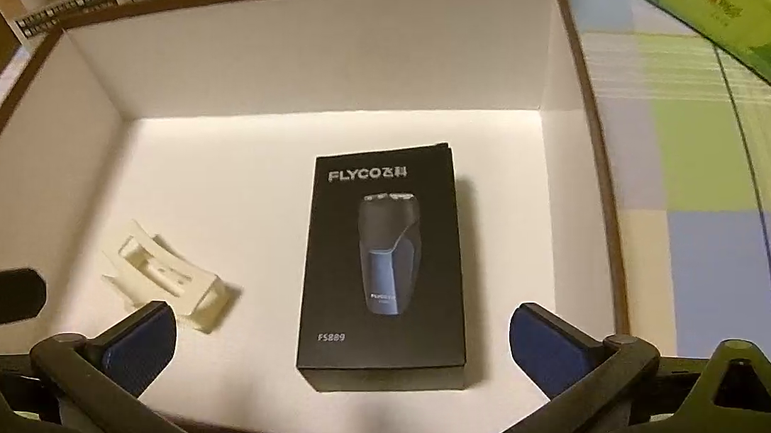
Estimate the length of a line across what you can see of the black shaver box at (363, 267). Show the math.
Physical span ≈ 7.7 cm
Endpoints: (305, 268), (460, 266)
Span in the image = √((460 − 305)² + (268 − 266)²) = 155 px
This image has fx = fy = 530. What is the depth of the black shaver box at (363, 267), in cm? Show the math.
Depth = focal length × physical span ÷ span in the image = 530 × 7.7 ÷ 155 = 26.3 cm
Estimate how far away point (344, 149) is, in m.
0.362
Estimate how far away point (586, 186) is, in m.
0.211
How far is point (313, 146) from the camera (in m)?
0.369
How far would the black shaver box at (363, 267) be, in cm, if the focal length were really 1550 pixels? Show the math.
Depth = focal length × physical span ÷ span in the image = 1550 × 7.7 ÷ 155 = 77.0 cm
